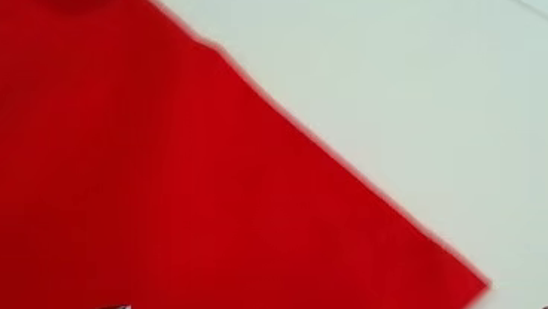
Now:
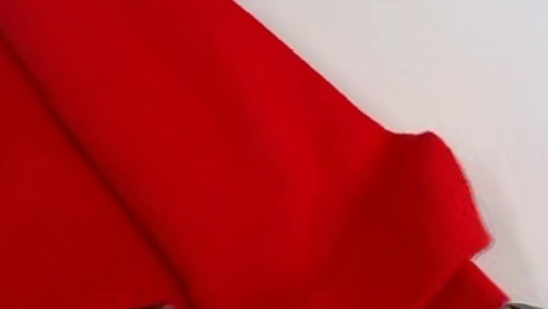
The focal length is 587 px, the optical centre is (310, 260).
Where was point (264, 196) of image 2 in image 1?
out of view
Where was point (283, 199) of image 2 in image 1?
out of view
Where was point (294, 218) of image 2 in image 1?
out of view
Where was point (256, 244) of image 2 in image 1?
out of view
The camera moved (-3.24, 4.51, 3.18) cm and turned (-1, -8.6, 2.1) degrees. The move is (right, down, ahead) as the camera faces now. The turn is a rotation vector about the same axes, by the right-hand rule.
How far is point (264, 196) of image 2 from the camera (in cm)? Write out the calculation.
In image 1: out of view, so can't triangulate
Depth ≈ 12.0 cm
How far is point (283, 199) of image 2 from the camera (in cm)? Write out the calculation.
In image 1: out of view, so can't triangulate
Depth ≈ 11.9 cm
